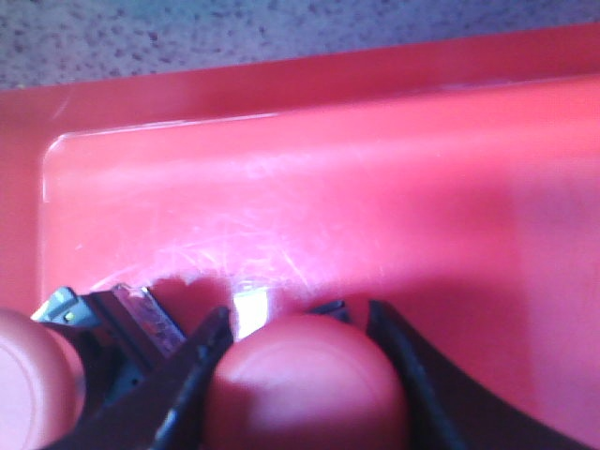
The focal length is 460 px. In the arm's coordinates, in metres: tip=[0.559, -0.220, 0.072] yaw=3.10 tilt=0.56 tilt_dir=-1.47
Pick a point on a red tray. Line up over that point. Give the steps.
Red tray: pixel (422, 177)
Where the gripper would land: (308, 340)
Offset right in the picture ≈ 0.037 m
Offset up in the picture ≈ 0.052 m
Picture right, in the arm's axes = (cos(yaw), sin(yaw)) = (cos(3.10), sin(3.10)) = (-0.999, 0.042)
Picture up, in the arm's axes = (-sin(yaw), cos(yaw)) = (-0.042, -0.999)
Move = offset right · picture right + offset up · picture up = 0.037 · (-0.999, 0.042) + 0.052 · (-0.042, -0.999) = (-0.039, -0.050) m
Target = tip + move = (0.559, -0.220) + (-0.039, -0.050) = (0.520, -0.270) m
Length of the move = √((-0.039)² + (-0.050)²) = 0.063 m
Already lined up (within 0.02 m)? 0.063 ≥ 0.02, so no
